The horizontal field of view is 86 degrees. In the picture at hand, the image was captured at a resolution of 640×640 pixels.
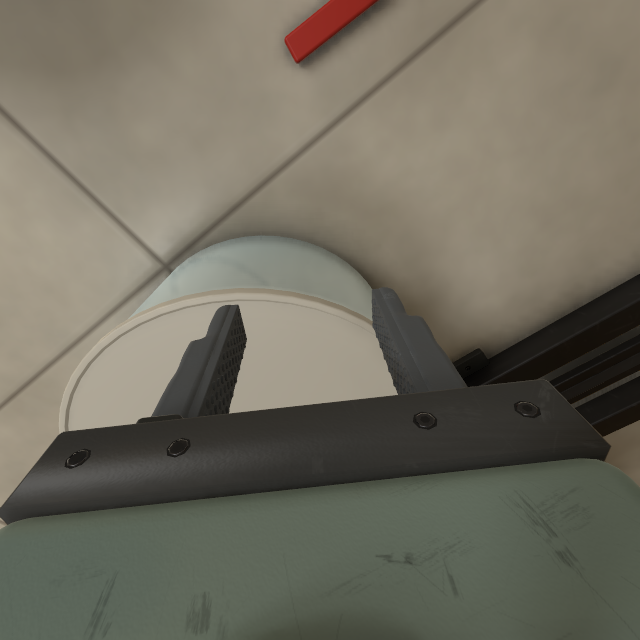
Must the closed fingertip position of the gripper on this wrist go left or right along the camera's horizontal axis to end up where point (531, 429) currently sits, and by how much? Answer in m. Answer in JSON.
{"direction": "right", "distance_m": 0.046}

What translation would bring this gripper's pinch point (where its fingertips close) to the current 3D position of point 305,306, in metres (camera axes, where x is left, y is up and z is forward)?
(0.005, 0.007, 0.086)

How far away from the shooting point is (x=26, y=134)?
1.110ft

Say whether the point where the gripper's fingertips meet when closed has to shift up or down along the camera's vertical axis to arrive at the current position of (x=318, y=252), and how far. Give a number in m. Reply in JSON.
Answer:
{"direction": "up", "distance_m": 0.073}

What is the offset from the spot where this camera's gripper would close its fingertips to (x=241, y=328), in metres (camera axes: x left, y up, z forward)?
(0.030, -0.006, -0.008)

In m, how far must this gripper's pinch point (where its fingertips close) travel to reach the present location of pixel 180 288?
0.16

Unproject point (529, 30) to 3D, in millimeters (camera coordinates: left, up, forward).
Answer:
(-198, 273, 324)

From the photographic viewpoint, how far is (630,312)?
1.444 feet

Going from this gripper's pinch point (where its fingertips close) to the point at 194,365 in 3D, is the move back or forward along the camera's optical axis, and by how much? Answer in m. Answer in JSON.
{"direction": "back", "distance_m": 0.046}

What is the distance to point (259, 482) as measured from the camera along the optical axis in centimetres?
6.1

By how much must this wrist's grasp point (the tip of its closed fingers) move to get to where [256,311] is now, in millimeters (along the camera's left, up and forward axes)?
(40, 4, 86)

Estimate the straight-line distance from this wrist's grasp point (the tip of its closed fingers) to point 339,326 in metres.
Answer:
0.10

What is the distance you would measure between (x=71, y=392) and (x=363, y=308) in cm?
24.6

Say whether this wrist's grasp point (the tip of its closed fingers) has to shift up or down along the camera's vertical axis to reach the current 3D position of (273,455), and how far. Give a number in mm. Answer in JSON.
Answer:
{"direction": "down", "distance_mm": 28}

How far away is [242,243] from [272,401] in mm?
177

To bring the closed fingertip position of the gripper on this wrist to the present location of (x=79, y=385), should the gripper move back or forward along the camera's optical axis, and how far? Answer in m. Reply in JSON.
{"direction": "forward", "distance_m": 0.108}

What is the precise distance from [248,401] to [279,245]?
168 millimetres

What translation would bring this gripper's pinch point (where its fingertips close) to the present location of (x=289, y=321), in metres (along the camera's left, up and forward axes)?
(0.017, -0.004, 0.092)

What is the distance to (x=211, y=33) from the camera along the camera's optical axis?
12.21 inches

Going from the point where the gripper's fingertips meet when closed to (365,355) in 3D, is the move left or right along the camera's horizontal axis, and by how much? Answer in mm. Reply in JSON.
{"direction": "right", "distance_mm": 42}
